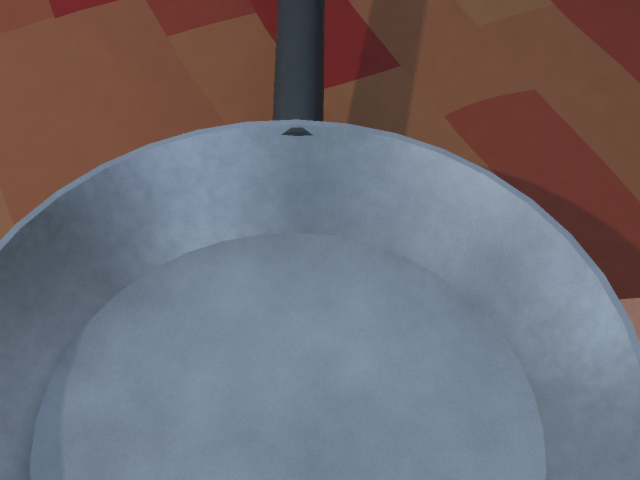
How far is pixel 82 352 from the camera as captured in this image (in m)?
0.346

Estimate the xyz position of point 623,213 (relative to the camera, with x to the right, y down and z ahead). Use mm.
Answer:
(137, -12, 404)

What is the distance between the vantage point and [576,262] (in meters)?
0.329

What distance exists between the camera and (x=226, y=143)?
36.9 centimetres

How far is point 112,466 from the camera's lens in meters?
0.316

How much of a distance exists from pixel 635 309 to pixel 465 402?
0.291 feet

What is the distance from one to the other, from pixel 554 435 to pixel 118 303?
17.6 cm

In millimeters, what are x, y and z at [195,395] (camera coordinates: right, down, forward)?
(-47, 58, 334)

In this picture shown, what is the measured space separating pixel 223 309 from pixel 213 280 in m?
0.015

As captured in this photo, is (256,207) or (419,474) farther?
(256,207)

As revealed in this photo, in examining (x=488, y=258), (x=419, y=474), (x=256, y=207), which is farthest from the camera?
(x=256, y=207)

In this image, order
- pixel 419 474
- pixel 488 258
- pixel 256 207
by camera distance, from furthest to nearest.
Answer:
pixel 256 207
pixel 488 258
pixel 419 474

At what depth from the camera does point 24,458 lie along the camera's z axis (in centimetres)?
31.5

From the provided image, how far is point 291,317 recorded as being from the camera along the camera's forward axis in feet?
1.173

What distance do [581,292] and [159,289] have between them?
166 millimetres

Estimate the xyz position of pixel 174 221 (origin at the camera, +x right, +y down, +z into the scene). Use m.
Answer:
(-0.061, -0.008, 0.372)

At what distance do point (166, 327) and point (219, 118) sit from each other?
128 mm

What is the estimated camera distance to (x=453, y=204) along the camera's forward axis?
362 mm

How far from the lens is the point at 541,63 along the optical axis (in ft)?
1.545

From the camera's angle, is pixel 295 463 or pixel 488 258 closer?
pixel 295 463

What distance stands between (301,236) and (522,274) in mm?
96

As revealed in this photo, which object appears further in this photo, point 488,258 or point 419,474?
point 488,258

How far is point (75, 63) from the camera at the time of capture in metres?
0.465
